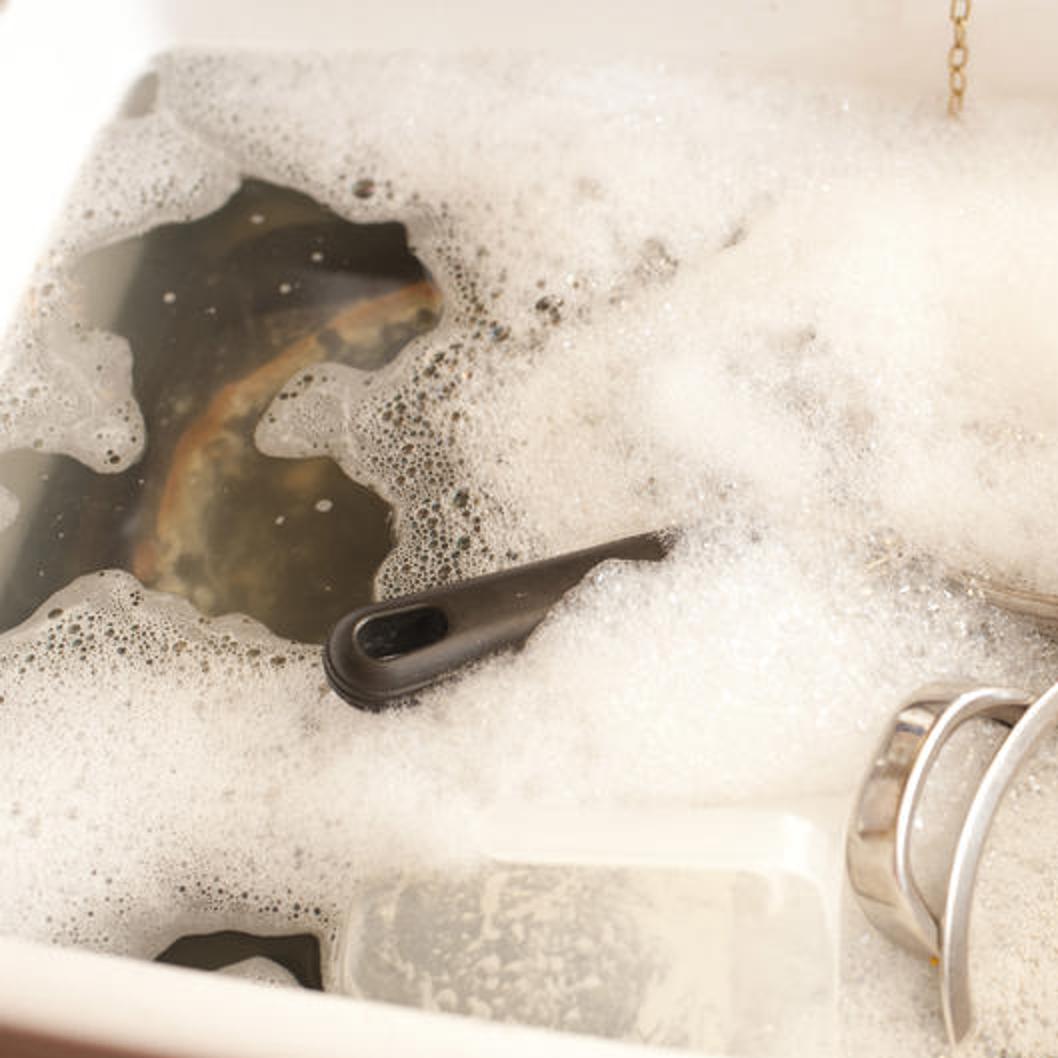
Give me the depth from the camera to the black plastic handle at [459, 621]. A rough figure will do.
67 centimetres.

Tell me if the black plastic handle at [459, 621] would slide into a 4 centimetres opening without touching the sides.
Yes.

